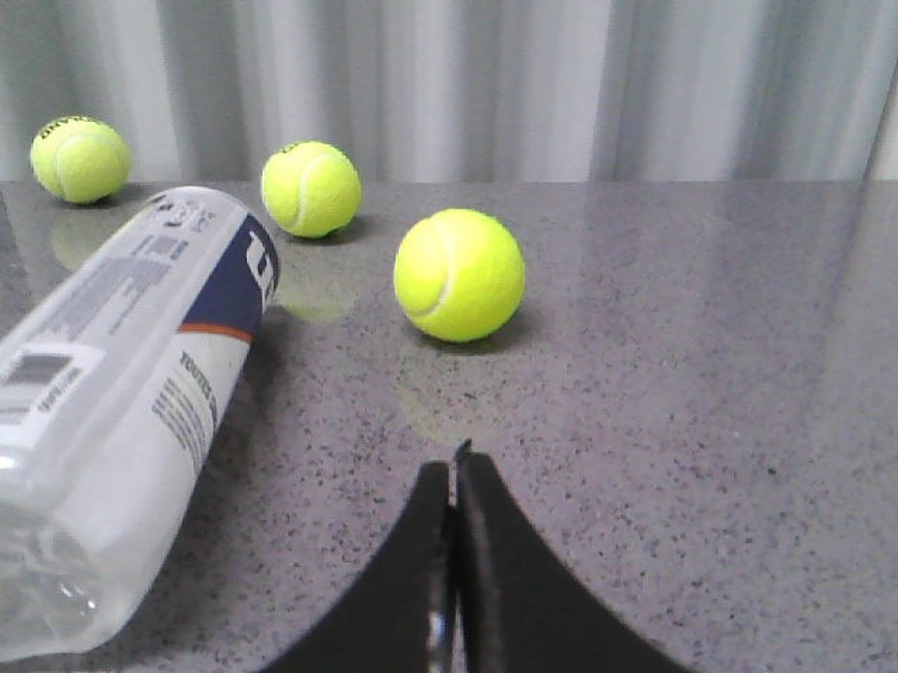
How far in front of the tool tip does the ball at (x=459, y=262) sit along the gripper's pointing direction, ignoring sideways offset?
21.3 cm.
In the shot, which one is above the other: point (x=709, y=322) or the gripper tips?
Point (x=709, y=322).
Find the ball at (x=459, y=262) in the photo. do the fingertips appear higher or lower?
Lower.
